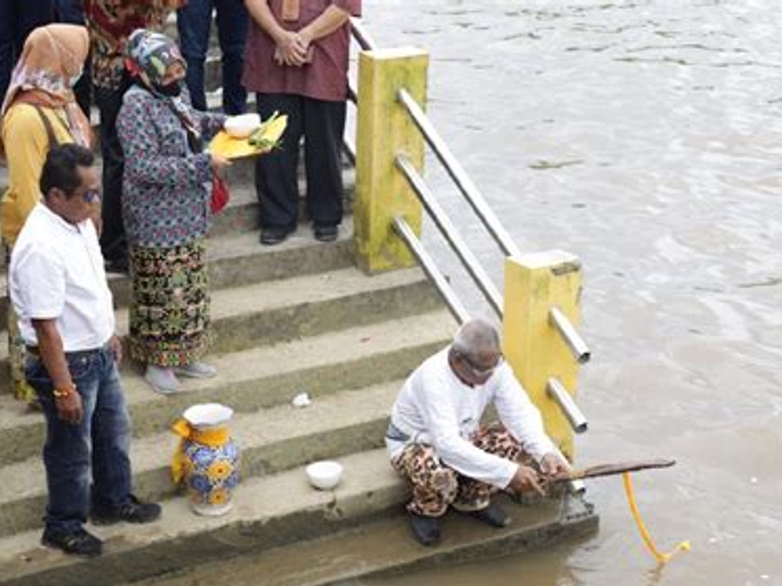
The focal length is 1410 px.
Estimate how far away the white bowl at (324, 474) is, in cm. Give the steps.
Opposite edges: (305, 472), (344, 472)
Real size ≈ 17.3 cm
Apparent size = 344 - 305 = 39 px
Depth = focal length * real size / apparent size = 1410 * 17.3 / 39 = 625.5 cm
